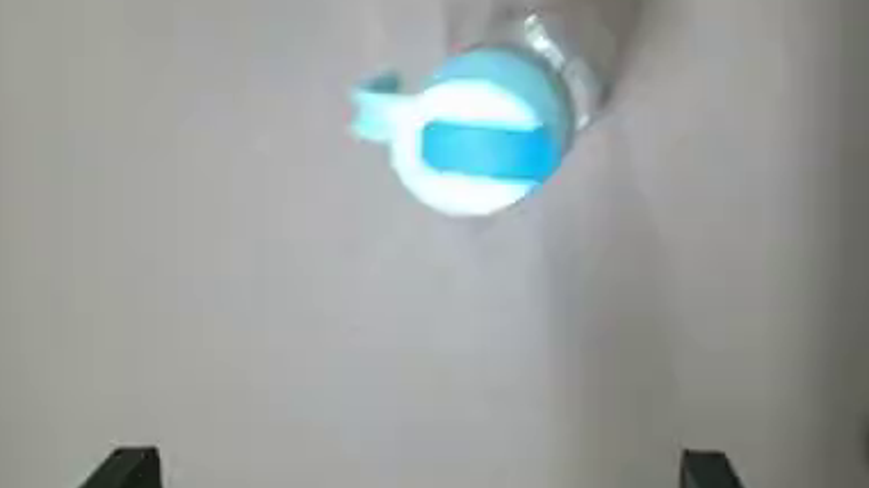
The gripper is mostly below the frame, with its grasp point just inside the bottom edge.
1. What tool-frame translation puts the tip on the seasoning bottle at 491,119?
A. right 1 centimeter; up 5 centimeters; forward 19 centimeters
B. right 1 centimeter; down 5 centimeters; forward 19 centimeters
A
